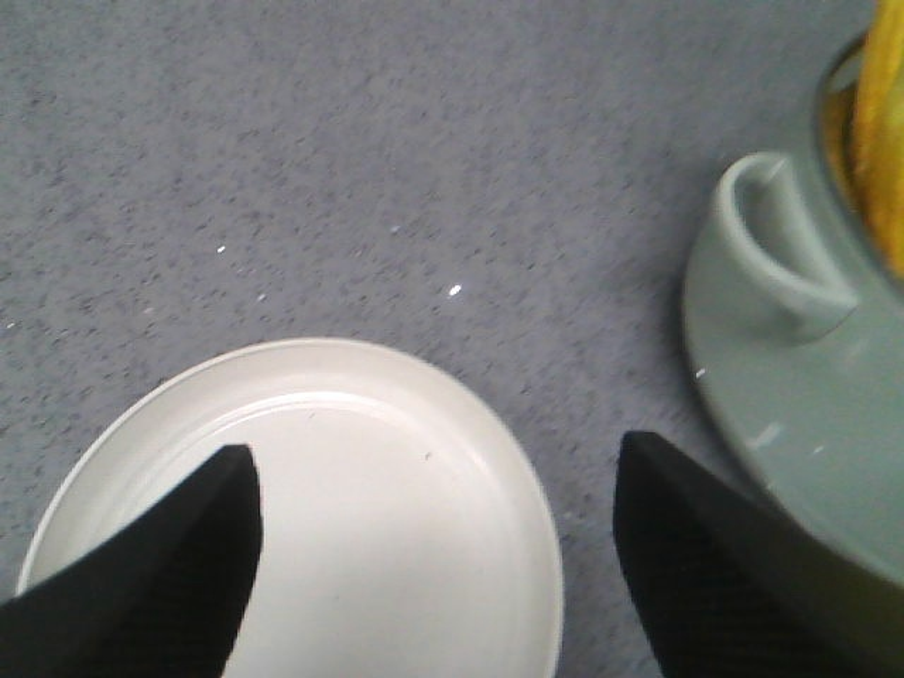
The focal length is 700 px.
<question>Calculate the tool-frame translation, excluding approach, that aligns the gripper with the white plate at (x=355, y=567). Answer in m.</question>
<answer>0.030 to the left, 0.129 down</answer>
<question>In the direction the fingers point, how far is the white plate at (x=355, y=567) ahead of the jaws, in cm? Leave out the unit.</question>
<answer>12.6</answer>
